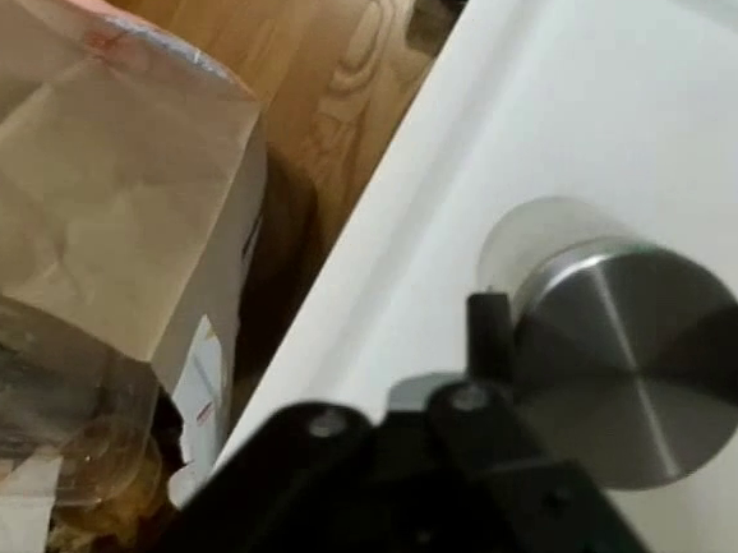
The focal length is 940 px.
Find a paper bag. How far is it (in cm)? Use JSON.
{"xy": [56, 179], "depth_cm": 43.6}
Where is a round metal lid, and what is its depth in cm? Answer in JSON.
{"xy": [639, 371], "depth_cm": 16.4}
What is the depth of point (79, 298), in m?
0.39
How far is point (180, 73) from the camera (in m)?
0.67
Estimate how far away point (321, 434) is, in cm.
11.4
